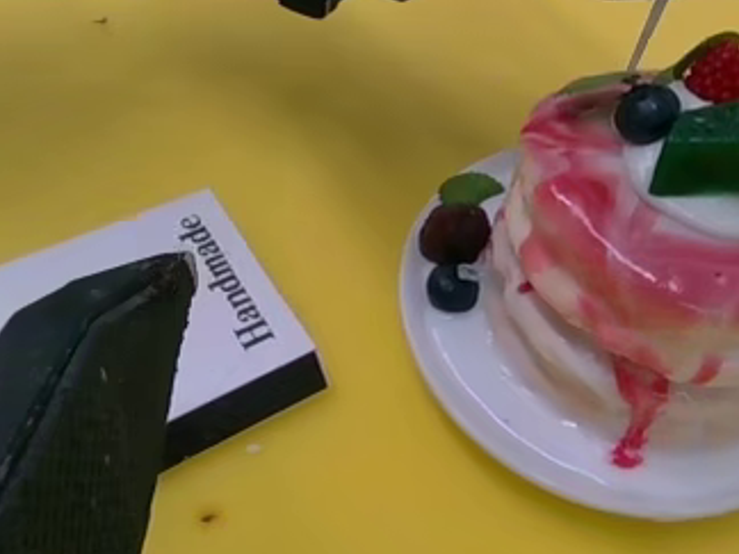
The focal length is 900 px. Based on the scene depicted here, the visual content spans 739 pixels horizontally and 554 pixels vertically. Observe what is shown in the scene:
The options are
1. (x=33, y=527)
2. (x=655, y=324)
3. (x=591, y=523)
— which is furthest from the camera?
(x=591, y=523)

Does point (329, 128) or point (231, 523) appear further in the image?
point (329, 128)

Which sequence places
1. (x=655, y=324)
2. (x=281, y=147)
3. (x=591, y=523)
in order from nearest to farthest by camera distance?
1. (x=655, y=324)
2. (x=591, y=523)
3. (x=281, y=147)

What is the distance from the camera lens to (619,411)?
209mm

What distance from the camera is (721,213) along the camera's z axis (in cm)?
17.8

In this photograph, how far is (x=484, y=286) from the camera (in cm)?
23.5

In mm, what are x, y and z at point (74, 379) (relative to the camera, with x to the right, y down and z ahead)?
(-23, 8, 74)

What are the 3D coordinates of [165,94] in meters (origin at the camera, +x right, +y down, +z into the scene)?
(-0.067, -0.061, 0.294)

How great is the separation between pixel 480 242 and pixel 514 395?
0.04 m

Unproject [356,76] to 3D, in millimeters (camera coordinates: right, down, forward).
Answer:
(-4, -70, 306)

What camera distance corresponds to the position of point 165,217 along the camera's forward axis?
0.830ft

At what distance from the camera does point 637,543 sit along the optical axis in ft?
0.71

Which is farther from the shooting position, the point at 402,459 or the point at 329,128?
the point at 329,128

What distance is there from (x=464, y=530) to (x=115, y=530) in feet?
0.48

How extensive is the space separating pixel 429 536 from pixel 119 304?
14.6 cm

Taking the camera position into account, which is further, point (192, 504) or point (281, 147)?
point (281, 147)

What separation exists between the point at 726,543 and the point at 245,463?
0.12 meters

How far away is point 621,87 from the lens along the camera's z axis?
0.652ft

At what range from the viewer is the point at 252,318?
9.25 inches

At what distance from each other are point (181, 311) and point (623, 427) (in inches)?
5.53

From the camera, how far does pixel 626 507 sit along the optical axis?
21.0 centimetres

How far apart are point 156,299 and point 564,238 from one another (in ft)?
0.39

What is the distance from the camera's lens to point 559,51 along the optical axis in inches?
12.72
